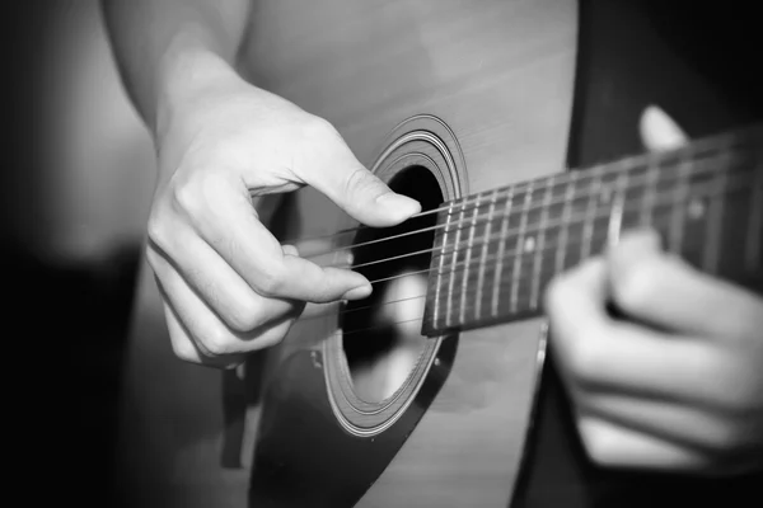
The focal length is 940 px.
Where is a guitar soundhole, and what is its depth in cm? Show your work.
Location: (392, 299)
Opposite edges: (369, 400), (420, 167)
Apparent span = sqrt((420 - 369)^2 + (400 - 167)^2) = 239 px
True span ≈ 10.0 cm
Distance = focal length * true span / apparent span = 940 * 10.0 / 239 = 39.3 cm
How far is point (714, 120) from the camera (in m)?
0.281
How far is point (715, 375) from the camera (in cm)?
24.2
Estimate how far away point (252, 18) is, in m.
0.479
